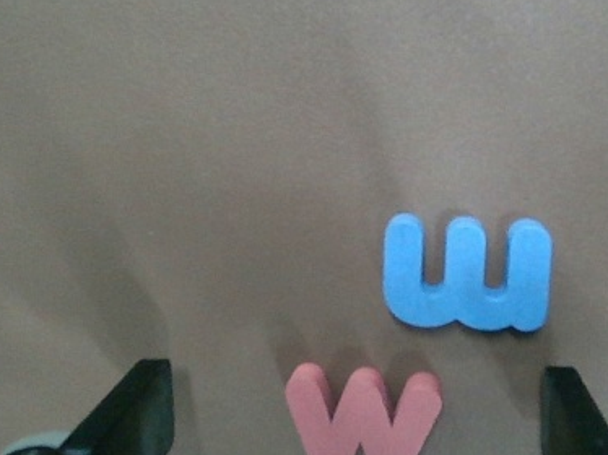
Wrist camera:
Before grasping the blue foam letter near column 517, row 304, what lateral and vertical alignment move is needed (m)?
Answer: 0.036m to the right and 0.033m up.
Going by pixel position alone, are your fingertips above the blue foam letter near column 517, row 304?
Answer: No.
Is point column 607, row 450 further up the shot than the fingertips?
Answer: No.
